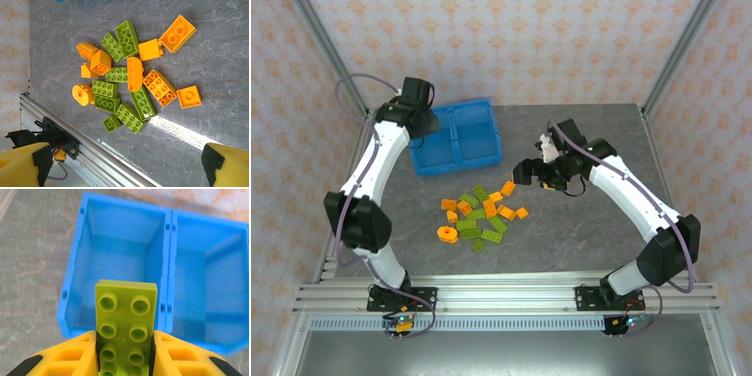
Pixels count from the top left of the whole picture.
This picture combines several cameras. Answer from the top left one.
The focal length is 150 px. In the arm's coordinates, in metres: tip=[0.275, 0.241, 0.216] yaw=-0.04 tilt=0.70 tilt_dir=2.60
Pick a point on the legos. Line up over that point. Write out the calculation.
Legos: at (132, 86)
Going straight down, the gripper lands at: (196, 101)
Gap right in the image ≈ -0.107 m
Gap up in the image ≈ 0.020 m
Image right, in the arm's axes = (cos(yaw), sin(yaw)) = (cos(-0.04), sin(-0.04)) = (0.999, -0.040)
Image up, in the arm's axes = (-sin(yaw), cos(yaw)) = (0.040, 0.999)
Move = gap right * image right + gap up * image up = -0.107 * (0.999, -0.040) + 0.020 * (0.040, 0.999) = (-0.106, 0.024) m
Target = tip + move = (0.275, 0.241) + (-0.106, 0.024) = (0.169, 0.265) m
Distance to move = sqrt((-0.106)^2 + 0.024^2) = 0.109 m
Lined up already (within 0.02 m)? 0.109 >= 0.02, so no
